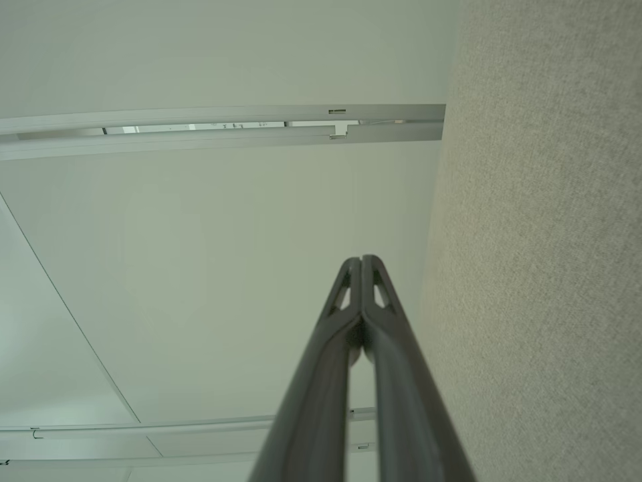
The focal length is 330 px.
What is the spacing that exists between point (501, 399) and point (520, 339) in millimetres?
64

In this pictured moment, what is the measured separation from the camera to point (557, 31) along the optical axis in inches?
6.51

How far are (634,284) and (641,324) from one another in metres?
0.017

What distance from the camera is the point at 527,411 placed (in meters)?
0.212

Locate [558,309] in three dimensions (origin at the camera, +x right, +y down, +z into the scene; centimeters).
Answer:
(13.6, 4.0, 17.6)

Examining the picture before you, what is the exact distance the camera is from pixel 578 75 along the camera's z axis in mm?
153

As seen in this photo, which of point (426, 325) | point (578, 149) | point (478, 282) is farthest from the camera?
point (426, 325)

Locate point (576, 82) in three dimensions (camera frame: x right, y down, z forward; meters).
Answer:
(0.131, -0.081, 0.154)

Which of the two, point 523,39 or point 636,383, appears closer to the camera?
point 636,383

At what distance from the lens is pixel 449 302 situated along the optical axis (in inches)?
14.00

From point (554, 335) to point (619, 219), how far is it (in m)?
0.080

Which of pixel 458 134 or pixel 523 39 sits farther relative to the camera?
pixel 458 134

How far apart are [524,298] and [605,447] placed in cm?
9.0

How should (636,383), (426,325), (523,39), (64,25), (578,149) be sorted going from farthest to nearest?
(64,25), (426,325), (523,39), (578,149), (636,383)

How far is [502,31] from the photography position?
0.736 feet

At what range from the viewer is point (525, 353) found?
0.211 m

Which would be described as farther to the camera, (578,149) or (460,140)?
(460,140)

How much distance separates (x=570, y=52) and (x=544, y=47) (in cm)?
2.5

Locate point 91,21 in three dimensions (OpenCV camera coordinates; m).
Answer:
(-0.383, -0.368, 0.563)

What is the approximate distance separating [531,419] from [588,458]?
48 millimetres

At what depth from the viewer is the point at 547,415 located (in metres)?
0.191

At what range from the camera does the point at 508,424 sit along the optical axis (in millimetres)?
236

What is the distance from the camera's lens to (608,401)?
0.475ft
